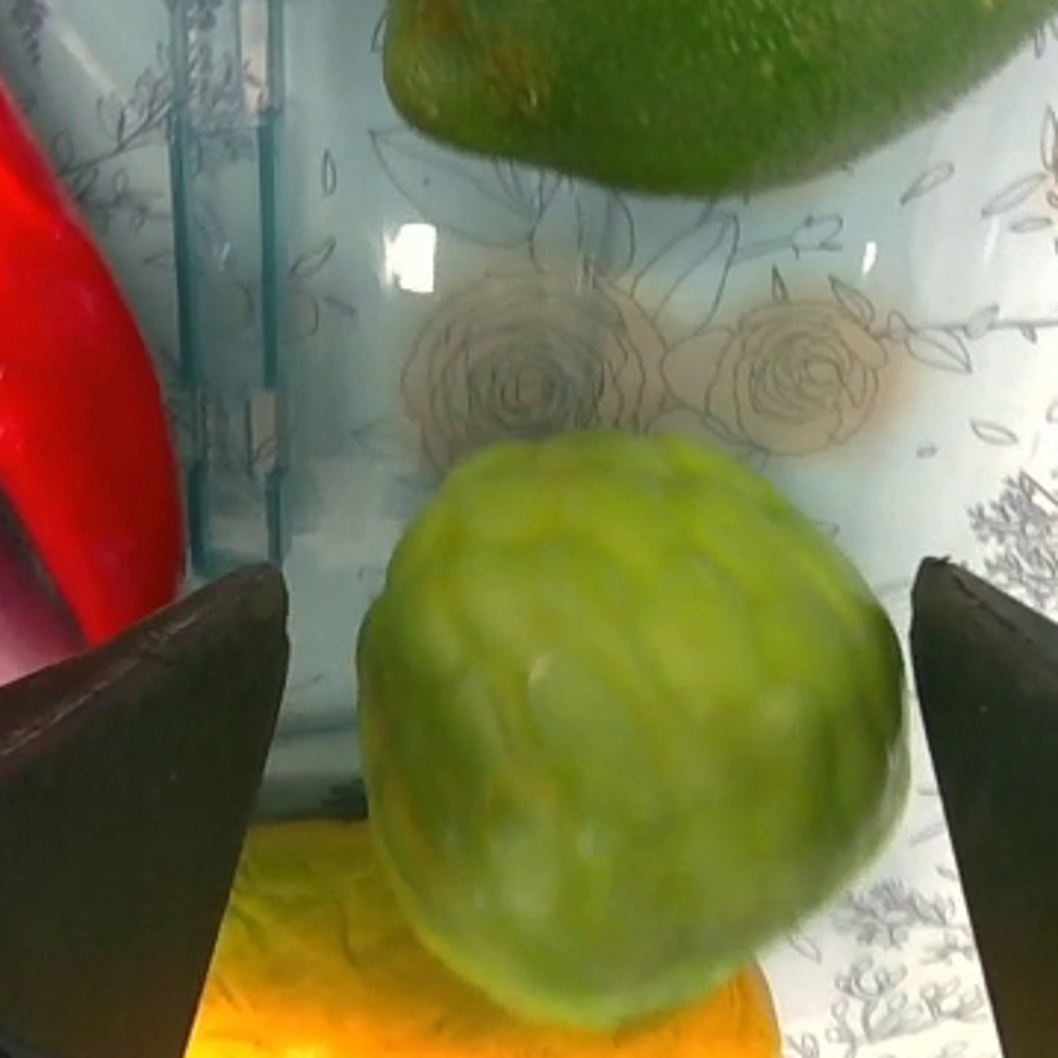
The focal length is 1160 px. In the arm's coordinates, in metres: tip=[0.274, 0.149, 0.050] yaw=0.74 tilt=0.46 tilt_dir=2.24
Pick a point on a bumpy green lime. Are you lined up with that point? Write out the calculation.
Bumpy green lime: pixel (638, 711)
Spot straight below the gripper: (597, 592)
Error right in the image ≈ 0.003 m
Error up in the image ≈ 0.007 m, ignoring height (the point only appears below the landing spot because of the viewpoint)
Image right, in the arm's axes = (cos(yaw), sin(yaw)) = (cos(0.74), sin(0.74)) = (0.738, 0.674)
Image up, in the arm's axes = (-sin(yaw), cos(yaw)) = (-0.674, 0.738)
Move = error right × image right + error up × image up = 0.003 × (0.738, 0.674) + 0.007 × (-0.674, 0.738) = (-0.003, 0.007) m
New position = tip + move = (0.274, 0.149) + (-0.003, 0.007) = (0.271, 0.156) m
Distance to move = √((-0.003)² + 0.007²) = 0.008 m
Lined up (within 0.02 m)? 0.008 < 0.02, so yes
